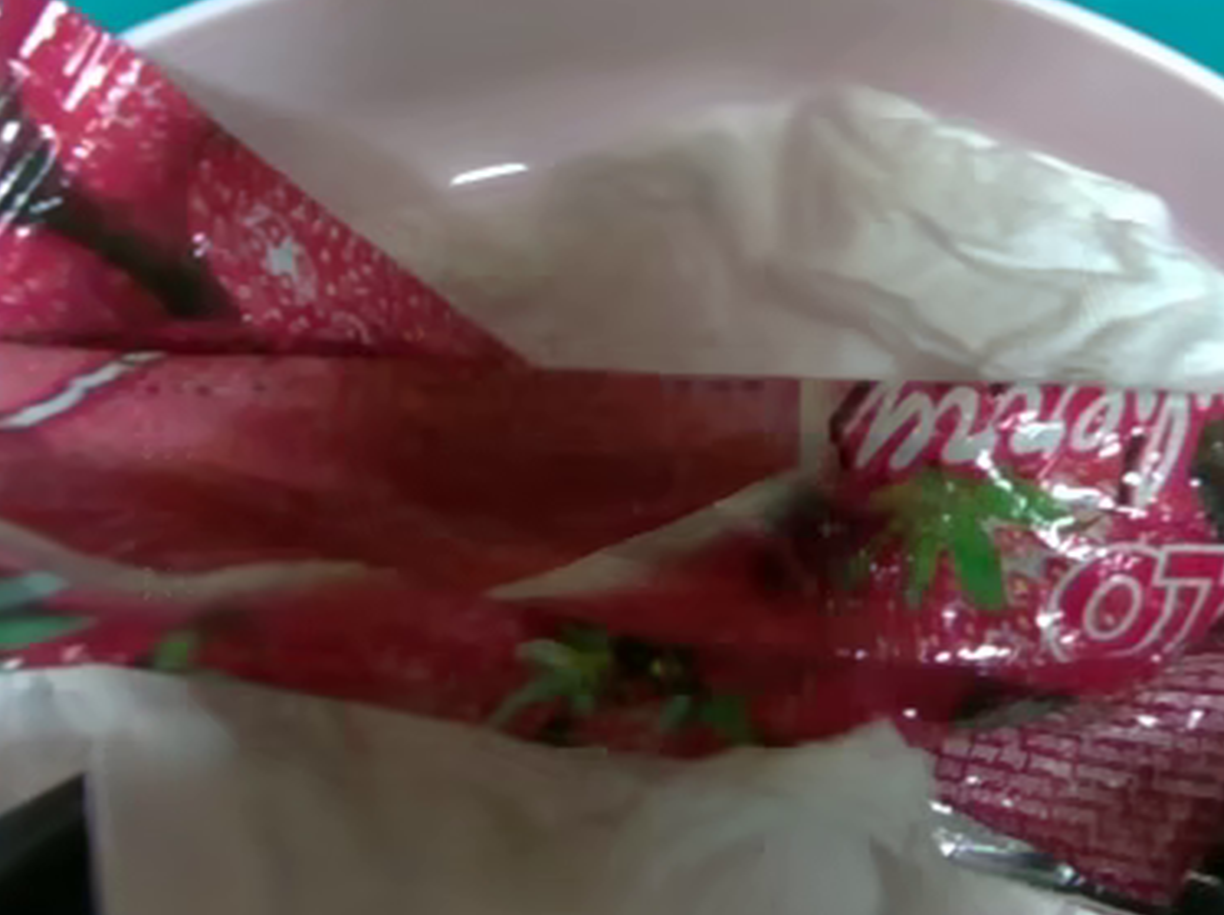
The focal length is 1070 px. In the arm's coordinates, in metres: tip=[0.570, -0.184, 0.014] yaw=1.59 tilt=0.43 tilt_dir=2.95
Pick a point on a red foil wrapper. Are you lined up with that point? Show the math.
Red foil wrapper: at (697, 490)
Spot straight below the gripper: (756, 773)
Offset right in the picture: about -0.006 m
Offset up in the picture: about 0.027 m
Picture right, in the arm's axes = (cos(yaw), sin(yaw)) = (cos(1.59), sin(1.59)) = (-0.019, 1.000)
Picture up, in the arm's axes = (-sin(yaw), cos(yaw)) = (-1.000, -0.019)
Move = offset right * picture right + offset up * picture up = -0.006 * (-0.019, 1.000) + 0.027 * (-1.000, -0.019) = (-0.027, -0.007) m
New position = tip + move = (0.570, -0.184) + (-0.027, -0.007) = (0.543, -0.191) m
Length of the move = sqrt((-0.027)^2 + (-0.007)^2) = 0.028 m
Lined up (within 0.02 m)? 0.028 >= 0.02, so no
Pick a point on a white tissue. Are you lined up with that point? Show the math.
White tissue: at (831, 231)
Spot straight below the gripper: (756, 773)
Offset right in the picture: about 0.006 m
Offset up in the picture: about 0.049 m
Picture right, in the arm's axes = (cos(yaw), sin(yaw)) = (cos(1.59), sin(1.59)) = (-0.019, 1.000)
Picture up, in the arm's axes = (-sin(yaw), cos(yaw)) = (-1.000, -0.019)
Move = offset right * picture right + offset up * picture up = 0.006 * (-0.019, 1.000) + 0.049 * (-1.000, -0.019) = (-0.049, 0.005) m
New position = tip + move = (0.570, -0.184) + (-0.049, 0.005) = (0.521, -0.179) m
Length of the move = sqrt((-0.049)^2 + 0.005^2) = 0.049 m
Lined up (within 0.02 m)? 0.049 >= 0.02, so no
